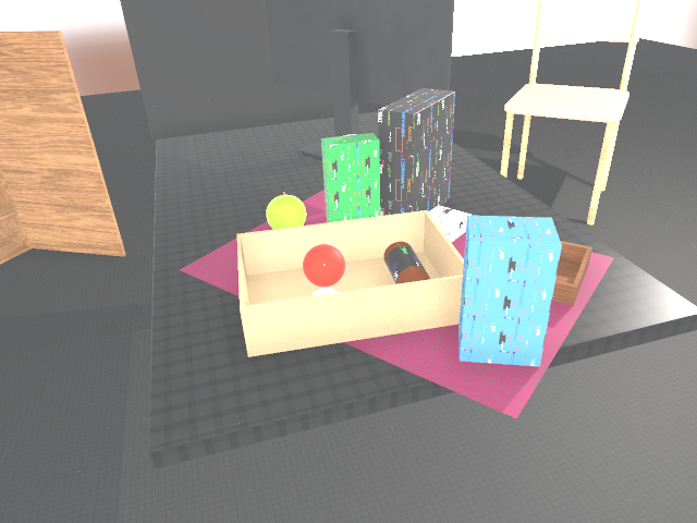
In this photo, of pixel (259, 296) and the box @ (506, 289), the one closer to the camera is the box @ (506, 289).
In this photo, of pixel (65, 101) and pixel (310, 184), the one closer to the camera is pixel (310, 184).
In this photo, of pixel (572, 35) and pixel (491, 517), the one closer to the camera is pixel (491, 517).
